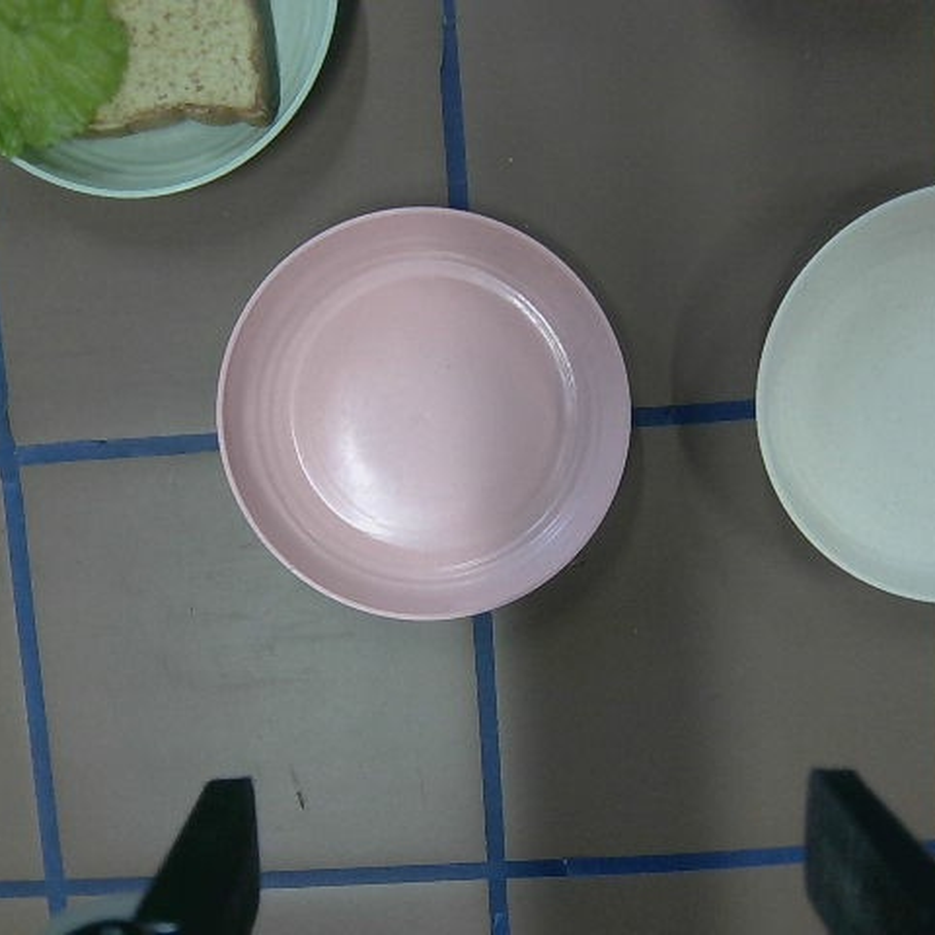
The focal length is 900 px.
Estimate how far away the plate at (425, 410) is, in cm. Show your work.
Real size ≈ 20.3 cm
Edge pixels: (217, 413), (630, 413)
Apparent size = 630 - 217 = 413 px
Distance = focal length * real size / apparent size = 900 * 20.3 / 413 = 44.2 cm
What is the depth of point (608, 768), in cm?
48.4
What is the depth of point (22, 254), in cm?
46.3
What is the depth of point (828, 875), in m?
0.138
